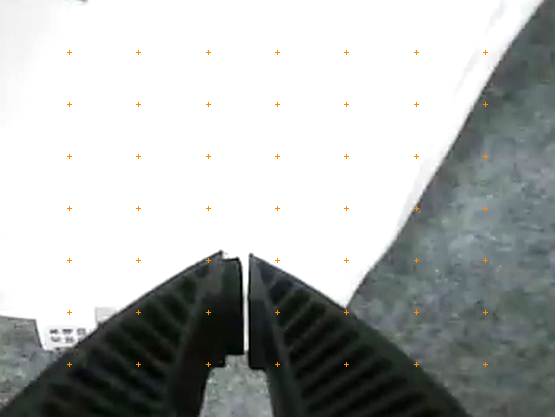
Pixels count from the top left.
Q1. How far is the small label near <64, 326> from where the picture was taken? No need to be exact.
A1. 0.20 m

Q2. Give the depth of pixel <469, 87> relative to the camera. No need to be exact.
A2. 0.15 m

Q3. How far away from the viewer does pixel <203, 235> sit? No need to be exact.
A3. 0.17 m

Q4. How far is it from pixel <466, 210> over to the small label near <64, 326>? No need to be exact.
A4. 0.11 m

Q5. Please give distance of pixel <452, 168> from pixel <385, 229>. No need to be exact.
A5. 0.02 m

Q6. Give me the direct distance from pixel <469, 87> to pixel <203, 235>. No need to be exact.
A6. 0.07 m

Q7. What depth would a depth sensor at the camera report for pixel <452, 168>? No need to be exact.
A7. 0.17 m

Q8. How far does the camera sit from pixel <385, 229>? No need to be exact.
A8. 0.17 m

